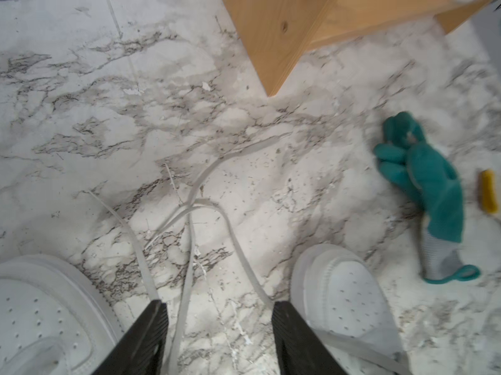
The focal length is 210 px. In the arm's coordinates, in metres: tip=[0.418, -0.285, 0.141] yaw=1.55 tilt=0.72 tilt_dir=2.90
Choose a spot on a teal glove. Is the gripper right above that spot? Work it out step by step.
Teal glove: pixel (414, 166)
Going straight down, the gripper lands at: (195, 272)
Offset right in the image ~ 0.256 m
Offset up in the image ~ 0.113 m
Image right, in the arm's axes = (cos(yaw), sin(yaw)) = (cos(1.55), sin(1.55)) = (0.021, 1.000)
Image up, in the arm's axes = (-sin(yaw), cos(yaw)) = (-1.000, 0.021)
Move = offset right * image right + offset up * image up = 0.256 * (0.021, 1.000) + 0.113 * (-1.000, 0.021) = (-0.108, 0.258) m
Goal = tip + move = (0.418, -0.285) + (-0.108, 0.258) = (0.310, -0.027) m
Distance to move = sqrt((-0.108)**2 + 0.258**2) = 0.280 m
Lined up (within 0.02 m)? 0.280 >= 0.02, so no
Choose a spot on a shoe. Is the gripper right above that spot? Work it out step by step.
Shoe: pixel (33, 321)
Going straight down, the gripper lands at: (195, 272)
Offset right in the image ~ -0.118 m
Offset up in the image ~ -0.021 m
Image right, in the arm's axes = (cos(yaw), sin(yaw)) = (cos(1.55), sin(1.55)) = (0.021, 1.000)
Image up, in the arm's axes = (-sin(yaw), cos(yaw)) = (-1.000, 0.021)
Move = offset right * image right + offset up * image up = -0.118 * (0.021, 1.000) + (-0.021) * (-1.000, 0.021) = (0.019, -0.118) m
Goal = tip + move = (0.418, -0.285) + (0.019, -0.118) = (0.437, -0.403) m
Distance to move = sqrt(0.019**2 + (-0.118)**2) = 0.120 m
Lined up (within 0.02 m)? 0.120 >= 0.02, so no
